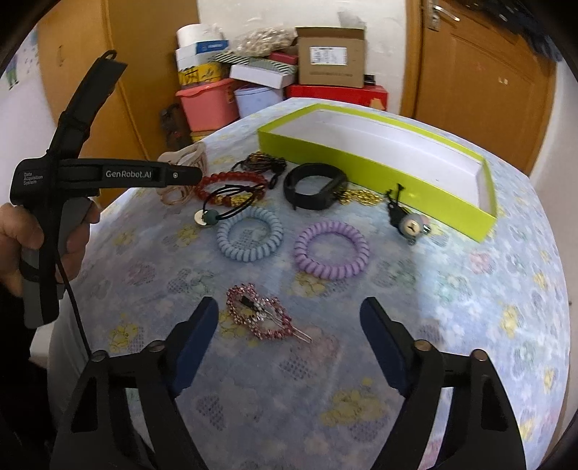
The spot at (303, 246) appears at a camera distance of 6.2 in.
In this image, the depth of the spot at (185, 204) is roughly 8.3 in.
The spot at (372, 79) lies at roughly 27.9 in from the camera.
